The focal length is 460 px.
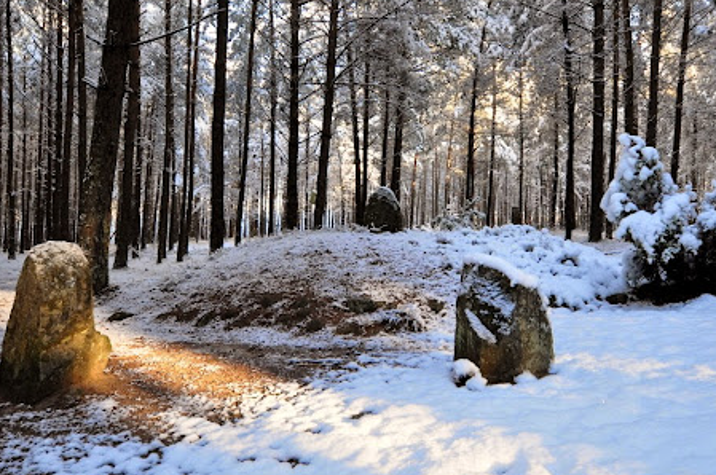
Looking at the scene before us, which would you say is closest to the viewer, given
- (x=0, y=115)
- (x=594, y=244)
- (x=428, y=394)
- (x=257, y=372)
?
(x=428, y=394)

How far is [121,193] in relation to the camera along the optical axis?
13.5 meters

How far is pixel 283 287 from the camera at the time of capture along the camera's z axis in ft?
26.1

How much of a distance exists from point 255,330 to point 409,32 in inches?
418

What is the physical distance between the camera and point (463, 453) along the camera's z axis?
2911 millimetres

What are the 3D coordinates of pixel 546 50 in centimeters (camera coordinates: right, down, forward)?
(606, -601, 1404)

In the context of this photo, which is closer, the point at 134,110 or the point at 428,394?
the point at 428,394

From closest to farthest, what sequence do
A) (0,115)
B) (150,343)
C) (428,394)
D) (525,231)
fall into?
(428,394) → (150,343) → (525,231) → (0,115)

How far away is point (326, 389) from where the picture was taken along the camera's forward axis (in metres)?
4.36

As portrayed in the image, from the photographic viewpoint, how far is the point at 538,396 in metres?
3.80

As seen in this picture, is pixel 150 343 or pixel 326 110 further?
pixel 326 110

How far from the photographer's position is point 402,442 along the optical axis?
317cm

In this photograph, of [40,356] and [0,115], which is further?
[0,115]

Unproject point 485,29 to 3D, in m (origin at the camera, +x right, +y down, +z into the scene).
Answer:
(5.56, -9.00, 19.16)

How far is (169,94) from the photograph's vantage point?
14.9 meters

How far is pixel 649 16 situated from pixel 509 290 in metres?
14.0

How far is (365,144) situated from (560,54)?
7.66 m

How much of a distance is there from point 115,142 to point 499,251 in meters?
7.10

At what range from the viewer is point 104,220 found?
8268mm

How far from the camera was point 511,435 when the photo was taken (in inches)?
121

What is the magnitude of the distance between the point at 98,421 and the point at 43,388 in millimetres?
764

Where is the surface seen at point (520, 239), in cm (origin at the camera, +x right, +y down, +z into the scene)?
(351, 5, 953)

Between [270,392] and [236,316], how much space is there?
323 cm
